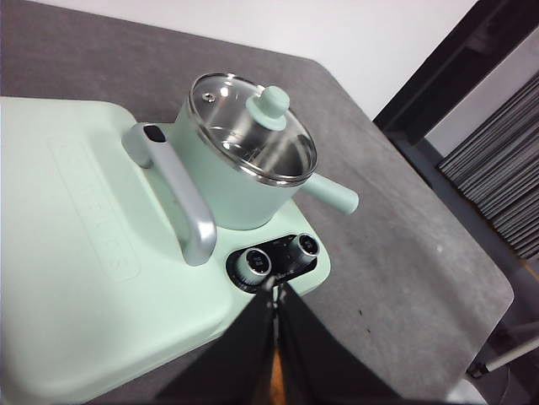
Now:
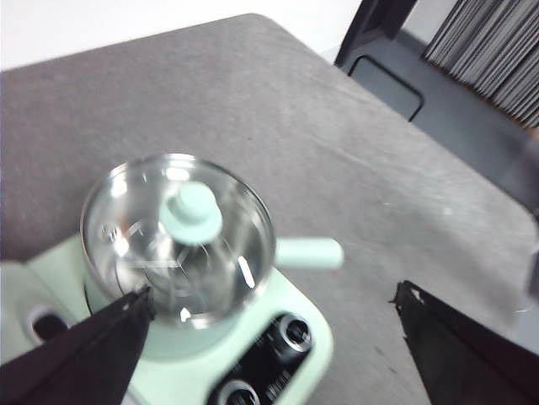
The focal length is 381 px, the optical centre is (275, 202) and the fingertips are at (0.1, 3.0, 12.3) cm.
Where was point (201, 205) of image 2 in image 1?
[280, 102]
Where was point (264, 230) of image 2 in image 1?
[307, 155]
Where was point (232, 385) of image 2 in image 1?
[255, 249]
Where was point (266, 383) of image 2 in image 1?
[277, 271]
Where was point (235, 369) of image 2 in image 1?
[257, 245]
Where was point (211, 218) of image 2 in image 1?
[280, 118]
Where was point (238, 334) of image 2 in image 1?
[263, 230]
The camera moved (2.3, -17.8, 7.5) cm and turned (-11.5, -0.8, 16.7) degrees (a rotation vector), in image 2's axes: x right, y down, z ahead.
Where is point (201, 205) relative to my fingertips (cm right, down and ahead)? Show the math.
Match in image 1: (280, 102)
Lens distortion: small
With the camera's turn undone = (280, 102) rotated by (11.5, 0.8, -16.7) degrees = (243, 18)
Shift in y = 18 − 205 = -187 px
Pixels from centre = 18 − 202 = -184 px
Depth = (focal length × move down − pixels from centre × move ahead) / shift = (381 × (-17.8) − (-184) × 7.5) / (-187) = (-6781.8 − (-1380)) / (-187) = -5401.8 / (-187) = 28.9 cm
Right of the camera = (x − centre x) × depth / focal length = (201 − 275) × 28.9 / 381 = -5.6 cm
Down from the camera = (y − centre y) × depth / focal length = (205 − 202) × 28.9 / 381 = 0.2 cm
From the fingertips = (right, down, depth) − fingertips = (-5.6, 0.2, 28.9) − (0.1, 3.0, 12.3) = (-5.7, -2.8, 16.6) cm
Between the fingers? no
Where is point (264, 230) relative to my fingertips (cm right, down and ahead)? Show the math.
Match in image 1: (307, 155)
Lens distortion: small
With the camera's turn undone = (307, 155) rotated by (11.5, 0.8, -16.7) degrees = (287, 67)
Shift in y = 67 − 230 = -163 px
Pixels from centre = 67 − 202 = -135 px
Depth = (focal length × move down − pixels from centre × move ahead) / shift = (381 × (-17.8) − (-135) × 7.5) / (-163) = (-6781.8 − (-1012.5)) / (-163) = -5769.3 / (-163) = 35.4 cm
Right of the camera = (x − centre x) × depth / focal length = (264 − 275) × 35.4 / 381 = -1.0 cm
Down from the camera = (y − centre y) × depth / focal length = (230 − 202) × 35.4 / 381 = 2.6 cm
From the fingertips = (right, down, depth) − fingertips = (-1.0, 2.6, 35.4) − (0.1, 3.0, 12.3) = (-1.1, -0.4, 23.1) cm
Between the fingers? no
